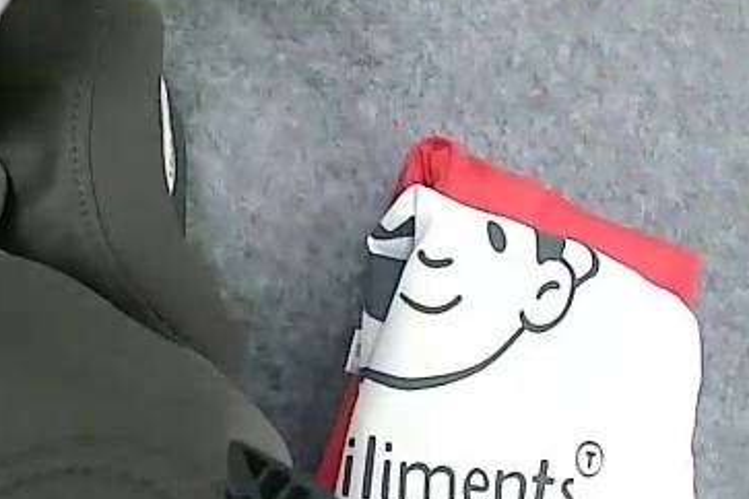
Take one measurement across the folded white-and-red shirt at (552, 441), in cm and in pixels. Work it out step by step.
Real size ≈ 13.3 cm
Edges: (325, 451), (692, 435)
Size in pixels = √((692 - 325)² + (451 - 435)²) = 367 px
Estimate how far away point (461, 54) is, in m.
0.36
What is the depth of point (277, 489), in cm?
12.2
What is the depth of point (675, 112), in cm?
42.0
